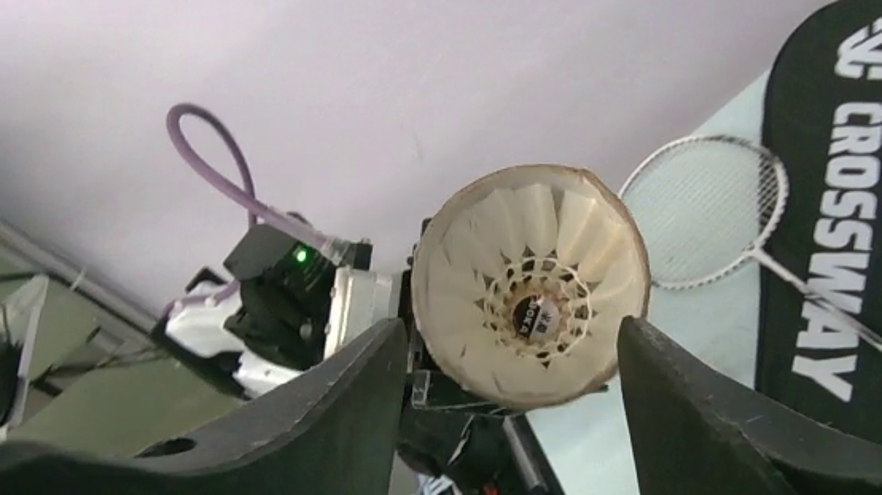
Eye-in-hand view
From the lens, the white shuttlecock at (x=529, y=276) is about 17.8 cm away.
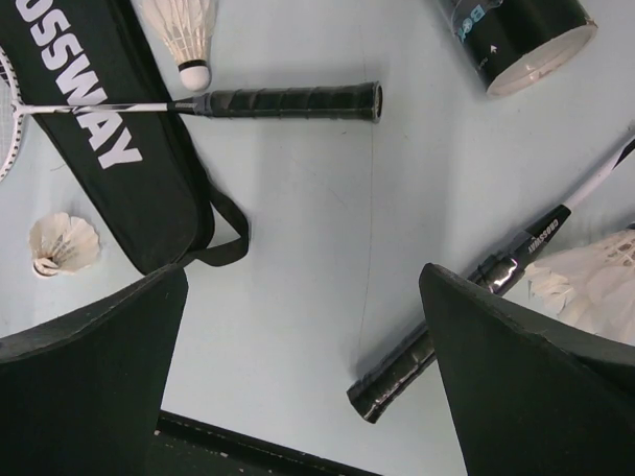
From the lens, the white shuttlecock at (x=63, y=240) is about 42.7 cm away.
